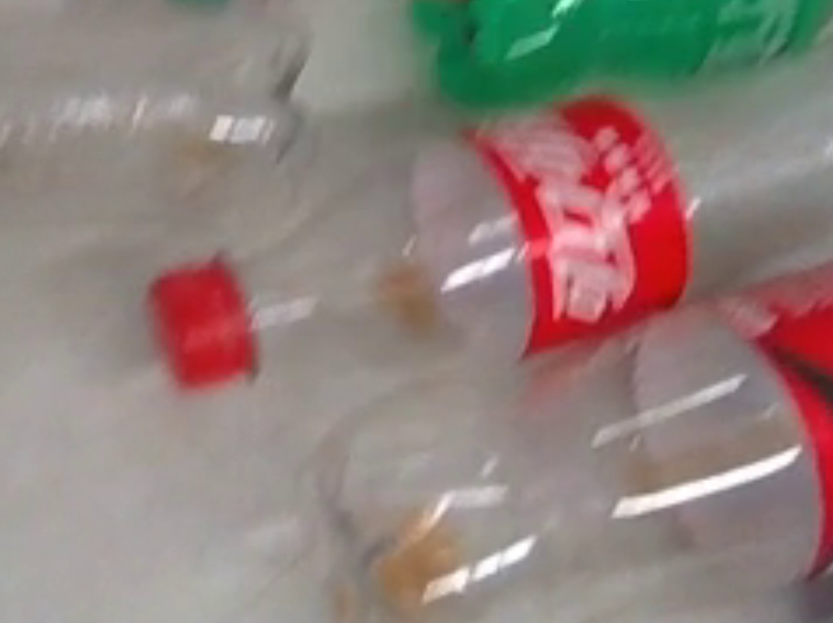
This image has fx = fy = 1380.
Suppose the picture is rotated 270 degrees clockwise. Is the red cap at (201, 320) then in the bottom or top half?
Bottom
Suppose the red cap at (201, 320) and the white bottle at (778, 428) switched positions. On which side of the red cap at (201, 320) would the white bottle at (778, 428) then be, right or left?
Left
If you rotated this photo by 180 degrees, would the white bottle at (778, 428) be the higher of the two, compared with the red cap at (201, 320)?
Yes
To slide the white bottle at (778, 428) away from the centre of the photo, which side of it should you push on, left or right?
Left
